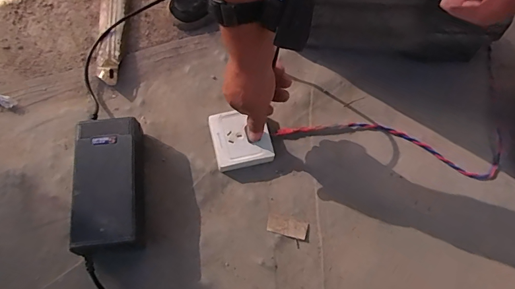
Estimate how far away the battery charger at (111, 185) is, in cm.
53.6
